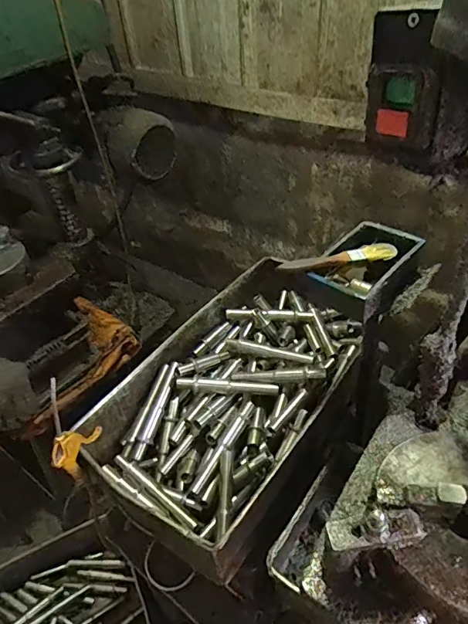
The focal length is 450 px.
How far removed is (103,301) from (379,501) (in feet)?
3.703

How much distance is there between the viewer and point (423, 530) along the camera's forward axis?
18.29 inches

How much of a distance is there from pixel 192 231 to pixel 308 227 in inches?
25.51

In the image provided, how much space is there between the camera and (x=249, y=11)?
1.186 m

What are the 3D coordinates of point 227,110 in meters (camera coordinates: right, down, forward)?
(-0.021, -0.657, 1.455)

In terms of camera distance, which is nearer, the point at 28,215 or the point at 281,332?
the point at 281,332

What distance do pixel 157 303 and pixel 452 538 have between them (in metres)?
1.268

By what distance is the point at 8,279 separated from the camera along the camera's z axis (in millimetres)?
1132

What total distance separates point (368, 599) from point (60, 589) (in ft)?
3.433

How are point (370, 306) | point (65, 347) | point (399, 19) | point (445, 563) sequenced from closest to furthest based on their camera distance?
1. point (399, 19)
2. point (445, 563)
3. point (370, 306)
4. point (65, 347)

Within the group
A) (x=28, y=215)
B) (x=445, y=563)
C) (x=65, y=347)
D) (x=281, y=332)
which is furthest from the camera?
(x=28, y=215)

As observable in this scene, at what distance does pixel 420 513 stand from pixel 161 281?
191.2 cm

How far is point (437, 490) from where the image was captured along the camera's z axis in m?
0.468

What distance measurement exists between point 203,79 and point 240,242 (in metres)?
0.640

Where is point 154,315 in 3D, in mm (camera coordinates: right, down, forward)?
(-273, 12, 1528)

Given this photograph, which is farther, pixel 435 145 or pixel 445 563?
pixel 445 563

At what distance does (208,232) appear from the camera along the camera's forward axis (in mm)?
1985

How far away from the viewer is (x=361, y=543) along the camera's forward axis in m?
0.446

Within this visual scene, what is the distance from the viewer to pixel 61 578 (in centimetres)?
125.2

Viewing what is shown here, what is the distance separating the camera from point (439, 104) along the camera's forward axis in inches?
11.00

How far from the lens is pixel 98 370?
1.236 metres

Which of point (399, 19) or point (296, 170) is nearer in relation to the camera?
point (399, 19)

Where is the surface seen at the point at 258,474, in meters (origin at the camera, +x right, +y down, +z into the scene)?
(0.040, 0.267, 0.733)
